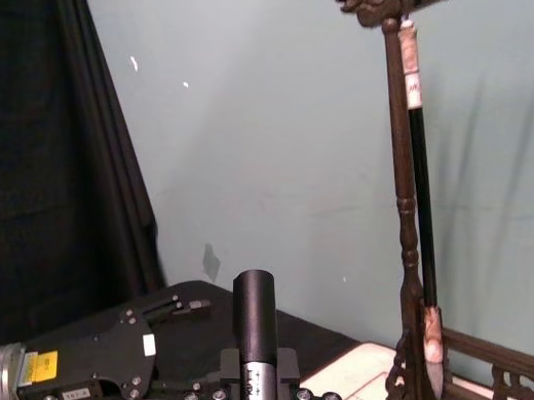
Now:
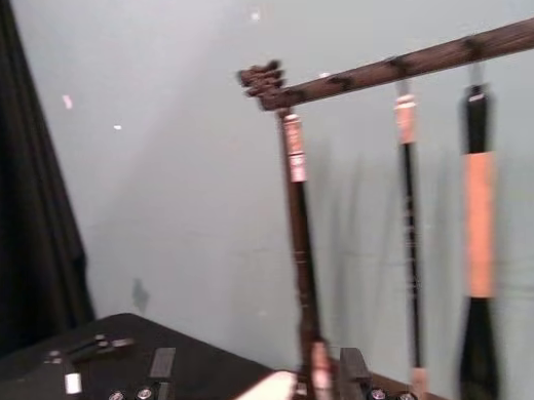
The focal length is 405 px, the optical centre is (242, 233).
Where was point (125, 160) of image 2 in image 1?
[193, 120]
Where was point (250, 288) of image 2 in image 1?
[331, 252]
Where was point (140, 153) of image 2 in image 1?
[208, 111]
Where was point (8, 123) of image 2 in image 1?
[78, 89]
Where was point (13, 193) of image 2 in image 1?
[85, 160]
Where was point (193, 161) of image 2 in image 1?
[267, 114]
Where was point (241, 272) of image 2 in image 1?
[321, 234]
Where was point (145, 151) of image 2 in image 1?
[214, 108]
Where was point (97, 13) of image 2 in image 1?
out of view
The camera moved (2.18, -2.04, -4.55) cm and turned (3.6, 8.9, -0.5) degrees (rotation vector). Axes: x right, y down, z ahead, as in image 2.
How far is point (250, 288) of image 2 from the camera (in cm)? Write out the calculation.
Same point in image 1: (331, 252)
Lens distortion: small
With the camera's turn undone = (331, 252) rotated by (-3.6, -8.9, 0.5) degrees = (267, 277)
Parallax in x = 267 - 250 = 17 px
Pixels from centre = 267 - 242 = 25 px
Depth = (focal length * move right - pixels from centre * move ahead) / parallax = (405 * 2.18 - 25 * (-4.55)) / 17 = (882.9 - (-113.75)) / 17 = 996.65 / 17 = 58.6 cm
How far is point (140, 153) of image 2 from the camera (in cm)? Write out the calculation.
Same point in image 1: (208, 111)
Lens distortion: small
With the camera's turn undone = (208, 111) rotated by (-3.6, -8.9, 0.5) degrees = (145, 135)
Parallax in y = 135 - 153 = -18 px
Pixels from centre = 135 - 233 = -98 px
Depth = (focal length * move down - pixels from centre * move ahead) / parallax = (405 * (-2.04) - (-98) * (-4.55)) / (-18) = (-826.2 - 445.9) / (-18) = -1272.1 / (-18) = 70.7 cm
